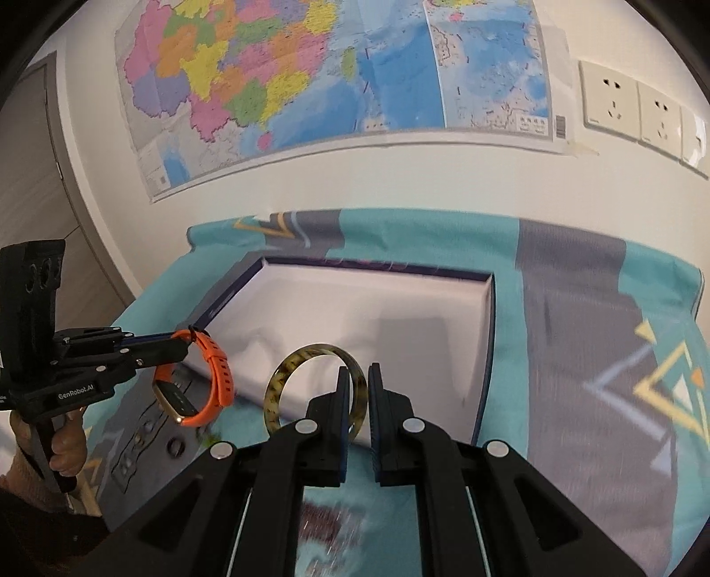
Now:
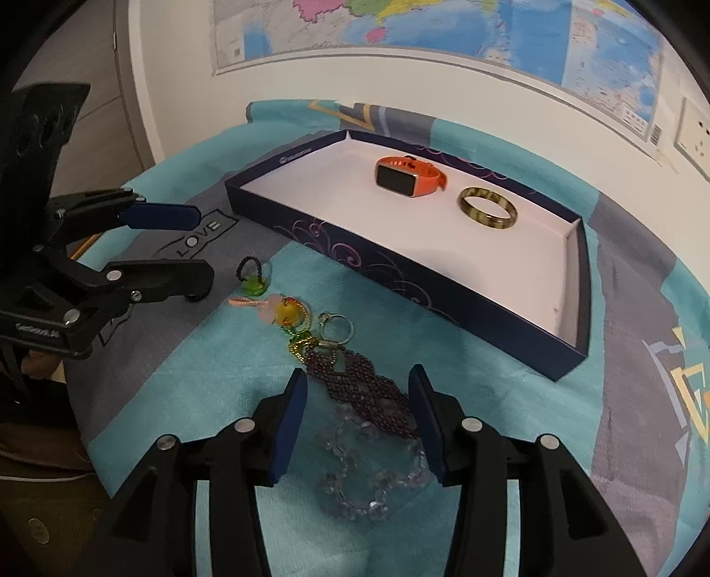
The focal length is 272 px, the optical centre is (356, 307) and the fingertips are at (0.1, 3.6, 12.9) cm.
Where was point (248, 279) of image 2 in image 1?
[204, 437]
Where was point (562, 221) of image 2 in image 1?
[475, 284]
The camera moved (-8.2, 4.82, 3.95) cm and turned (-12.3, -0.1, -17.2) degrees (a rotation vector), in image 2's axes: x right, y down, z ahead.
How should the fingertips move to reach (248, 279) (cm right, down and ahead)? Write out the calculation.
In image 1: (204, 437)
Lens distortion: too large to triangulate
Depth by eye ≈ 16.8 cm
Right of the camera ≈ -7.1 cm
Down from the camera ≈ -1.8 cm
Offset = (right, down, depth) - fingertips = (-7.1, -1.8, 16.8) - (0.1, 3.6, 12.9) = (-7.2, -5.4, 3.9) cm
Between the fingers? no
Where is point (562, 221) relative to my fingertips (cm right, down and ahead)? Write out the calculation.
In image 1: (475, 284)
Lens distortion: too large to triangulate
Depth by eye ≈ 21.4 cm
Right of the camera ≈ 21.5 cm
Down from the camera ≈ -9.0 cm
Offset = (right, down, depth) - fingertips = (21.5, -9.0, 21.4) - (0.1, 3.6, 12.9) = (21.4, -12.6, 8.5) cm
Between the fingers? no
